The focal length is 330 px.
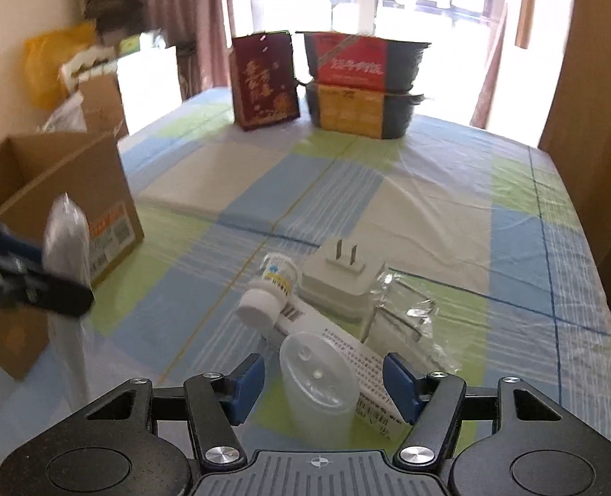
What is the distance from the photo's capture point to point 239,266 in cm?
30.5

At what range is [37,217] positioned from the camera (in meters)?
0.203

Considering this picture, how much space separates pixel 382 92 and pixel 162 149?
36.1cm

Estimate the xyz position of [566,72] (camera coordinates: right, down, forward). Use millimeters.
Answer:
(484, -354, 415)

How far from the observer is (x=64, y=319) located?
12.2 centimetres

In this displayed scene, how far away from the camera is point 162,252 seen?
322mm

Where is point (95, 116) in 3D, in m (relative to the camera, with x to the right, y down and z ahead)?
(-0.838, -0.545, 1.063)

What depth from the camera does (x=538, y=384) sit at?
20.0 centimetres

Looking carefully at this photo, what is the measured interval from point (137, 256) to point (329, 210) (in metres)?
0.214

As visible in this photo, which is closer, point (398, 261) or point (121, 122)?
point (398, 261)

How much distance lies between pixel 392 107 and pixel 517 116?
543mm

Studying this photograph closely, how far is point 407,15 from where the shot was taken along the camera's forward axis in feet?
4.311

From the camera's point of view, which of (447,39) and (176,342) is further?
(447,39)

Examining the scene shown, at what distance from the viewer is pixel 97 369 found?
218mm

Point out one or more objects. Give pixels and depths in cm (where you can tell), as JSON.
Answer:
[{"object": "crumpled clear wrapper", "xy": [402, 315]}, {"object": "clear plastic cup", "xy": [318, 386]}, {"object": "small white pill bottle", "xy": [269, 290], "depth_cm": 20.0}, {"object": "printed white carton", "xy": [347, 350]}, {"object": "white plug adapter", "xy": [343, 275], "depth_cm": 25.8}]

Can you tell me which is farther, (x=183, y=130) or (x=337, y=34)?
(x=183, y=130)

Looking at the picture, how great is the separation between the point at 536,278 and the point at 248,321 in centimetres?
28.9

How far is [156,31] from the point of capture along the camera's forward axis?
3.838 ft
